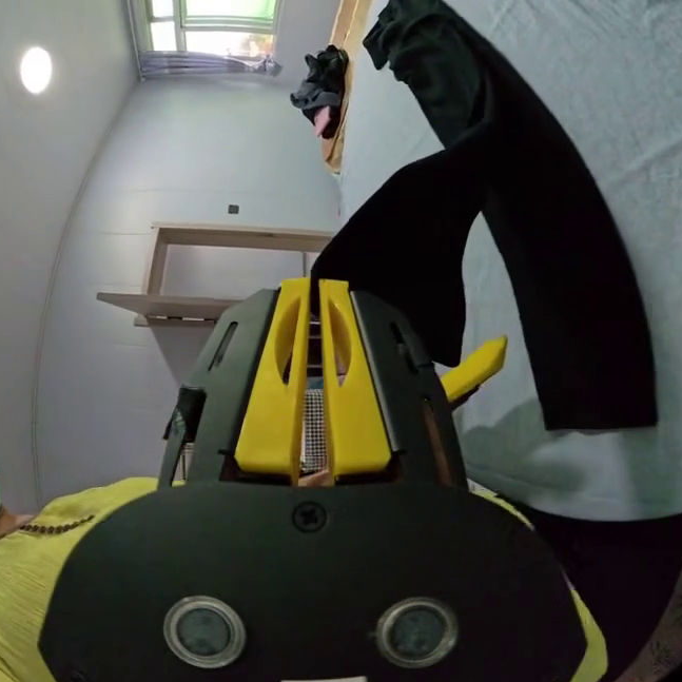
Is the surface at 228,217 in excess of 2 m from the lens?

yes

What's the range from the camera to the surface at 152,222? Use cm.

236.1

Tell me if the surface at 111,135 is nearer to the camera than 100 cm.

no

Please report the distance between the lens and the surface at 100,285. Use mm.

2104

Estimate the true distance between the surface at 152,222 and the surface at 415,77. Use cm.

280.7

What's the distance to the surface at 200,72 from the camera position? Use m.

2.710

